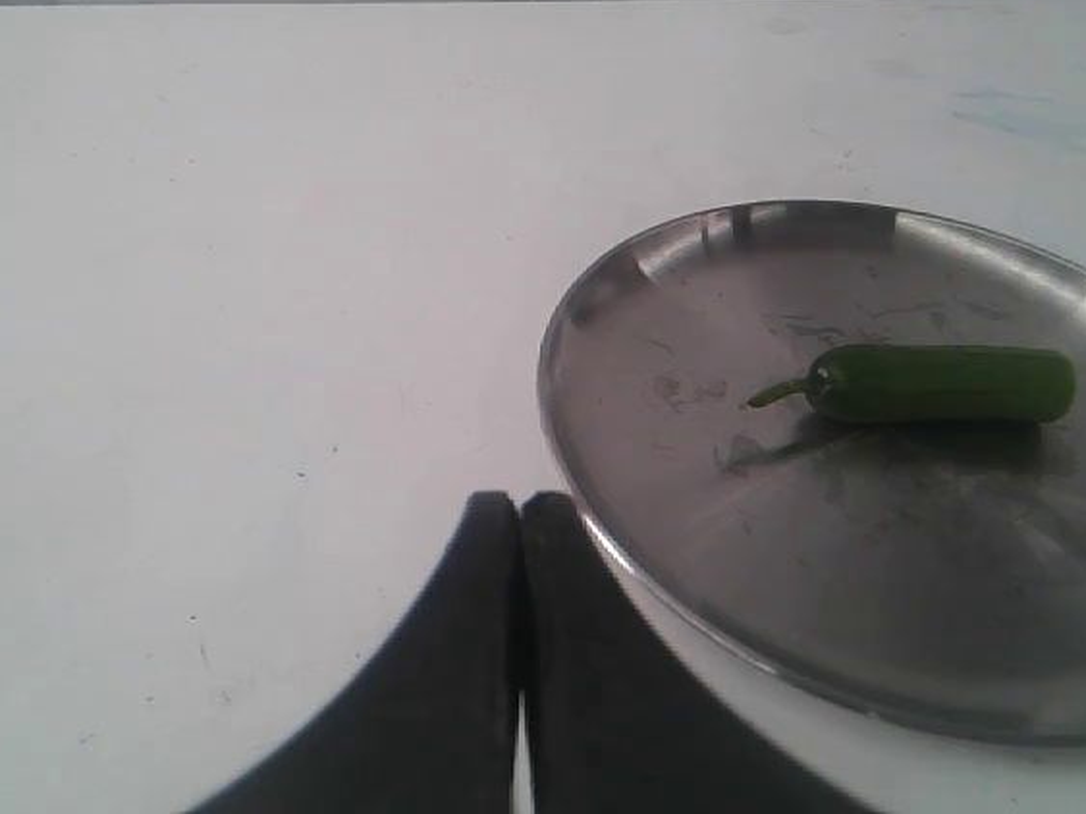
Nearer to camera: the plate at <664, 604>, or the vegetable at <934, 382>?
plate
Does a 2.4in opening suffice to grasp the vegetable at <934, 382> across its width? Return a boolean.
true
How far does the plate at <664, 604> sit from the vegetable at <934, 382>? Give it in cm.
13.0
